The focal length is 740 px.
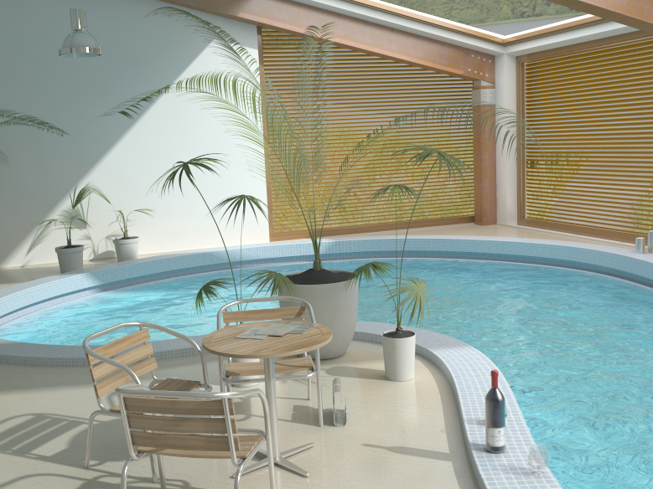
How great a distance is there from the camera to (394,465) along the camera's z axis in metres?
4.00

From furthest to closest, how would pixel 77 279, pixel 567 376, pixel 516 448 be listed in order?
1. pixel 77 279
2. pixel 567 376
3. pixel 516 448

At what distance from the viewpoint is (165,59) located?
11.9m

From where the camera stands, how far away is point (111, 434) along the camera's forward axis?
15.1 feet

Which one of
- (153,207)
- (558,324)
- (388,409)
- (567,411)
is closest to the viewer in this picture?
(388,409)

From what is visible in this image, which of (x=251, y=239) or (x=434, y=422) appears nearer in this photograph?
(x=434, y=422)

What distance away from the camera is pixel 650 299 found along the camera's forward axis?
8.60 metres

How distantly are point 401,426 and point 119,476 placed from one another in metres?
1.67

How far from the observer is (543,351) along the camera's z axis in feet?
22.3

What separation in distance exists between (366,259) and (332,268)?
2.81 ft

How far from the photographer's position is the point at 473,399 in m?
4.70

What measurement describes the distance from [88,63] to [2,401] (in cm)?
753

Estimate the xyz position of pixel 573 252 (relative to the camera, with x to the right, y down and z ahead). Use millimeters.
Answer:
(3454, 113, 10493)

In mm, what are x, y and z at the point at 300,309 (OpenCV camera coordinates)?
(-171, 427, 4873)

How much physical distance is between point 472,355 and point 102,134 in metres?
8.10

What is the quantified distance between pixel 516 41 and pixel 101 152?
23.4 ft

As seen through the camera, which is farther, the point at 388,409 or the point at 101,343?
the point at 101,343

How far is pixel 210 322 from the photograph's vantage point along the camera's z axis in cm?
844

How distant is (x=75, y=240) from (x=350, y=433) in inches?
335

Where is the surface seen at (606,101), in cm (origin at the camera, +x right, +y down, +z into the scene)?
(429, -219, 1157)

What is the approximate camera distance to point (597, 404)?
5.44 meters

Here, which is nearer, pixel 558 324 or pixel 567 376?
pixel 567 376

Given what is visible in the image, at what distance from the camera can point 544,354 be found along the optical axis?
6.70 meters
